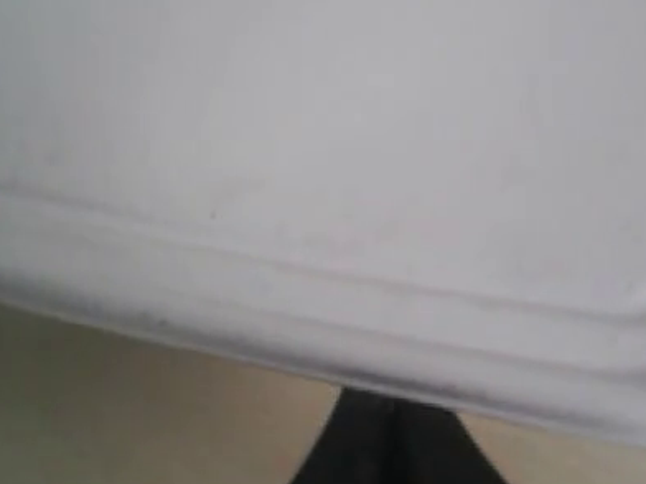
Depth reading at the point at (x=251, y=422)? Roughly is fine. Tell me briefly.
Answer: 18 centimetres.
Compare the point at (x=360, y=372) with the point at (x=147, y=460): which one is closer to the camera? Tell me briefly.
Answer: Looks like the point at (x=360, y=372).
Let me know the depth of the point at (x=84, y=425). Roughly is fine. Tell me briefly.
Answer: That's 19 centimetres.
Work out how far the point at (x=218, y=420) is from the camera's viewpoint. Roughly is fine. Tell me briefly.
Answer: Maybe 18 centimetres.
